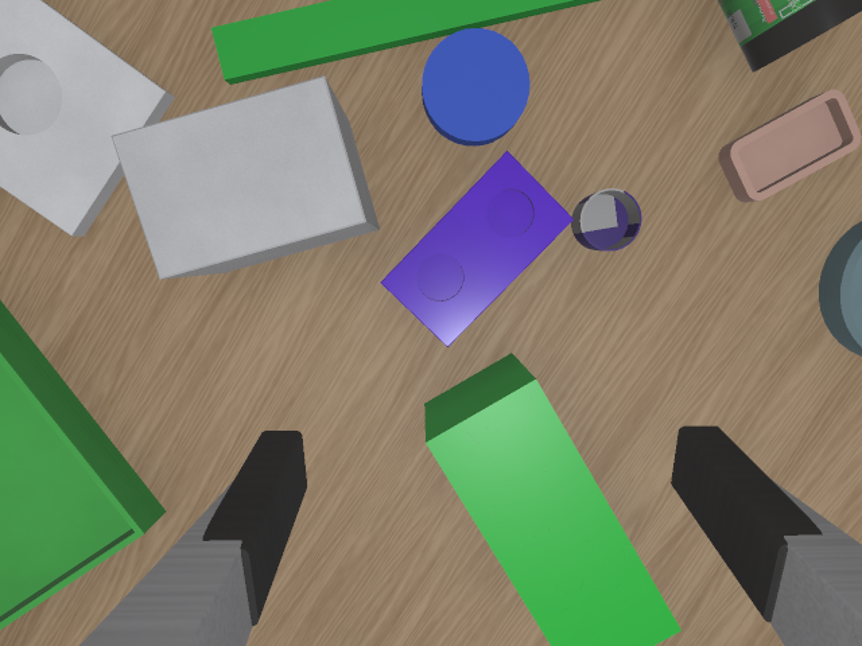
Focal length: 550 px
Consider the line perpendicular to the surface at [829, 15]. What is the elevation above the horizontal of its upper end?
Around 68°.
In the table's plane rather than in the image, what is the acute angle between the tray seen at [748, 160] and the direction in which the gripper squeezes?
Around 28°.
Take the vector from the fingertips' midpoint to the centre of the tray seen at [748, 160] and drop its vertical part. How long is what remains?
Around 22 centimetres.
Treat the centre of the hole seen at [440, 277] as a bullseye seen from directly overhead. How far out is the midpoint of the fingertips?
Around 3 centimetres.
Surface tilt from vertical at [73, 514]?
Around 90°.
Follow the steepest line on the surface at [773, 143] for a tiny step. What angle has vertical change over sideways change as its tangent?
Around 0°.
